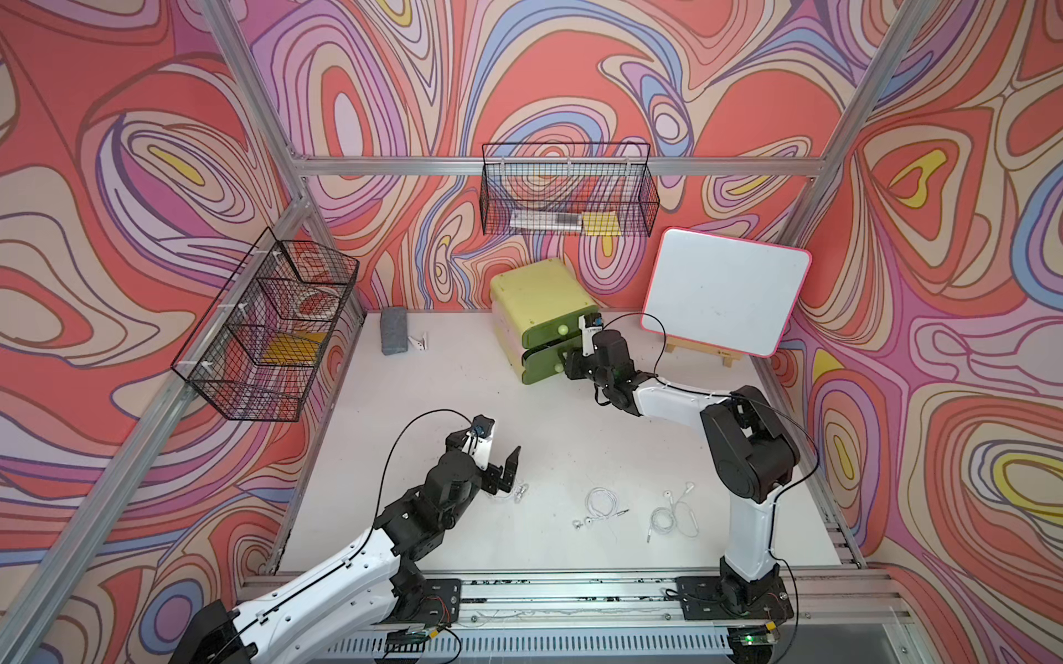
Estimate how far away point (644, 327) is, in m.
1.110
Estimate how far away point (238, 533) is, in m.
0.766
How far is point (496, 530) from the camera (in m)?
0.847
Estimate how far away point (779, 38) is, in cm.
74.8
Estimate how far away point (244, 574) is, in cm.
77.6
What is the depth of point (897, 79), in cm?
74.8
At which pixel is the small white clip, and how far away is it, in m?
(422, 344), 1.116 m
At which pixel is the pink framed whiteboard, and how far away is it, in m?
(737, 295), 1.073 m
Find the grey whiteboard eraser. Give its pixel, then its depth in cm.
(394, 333), 113.7 cm
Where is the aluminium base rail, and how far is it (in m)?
(571, 619), 0.741 m
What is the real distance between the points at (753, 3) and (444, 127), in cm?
61.4
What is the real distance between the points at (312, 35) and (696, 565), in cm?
122.6
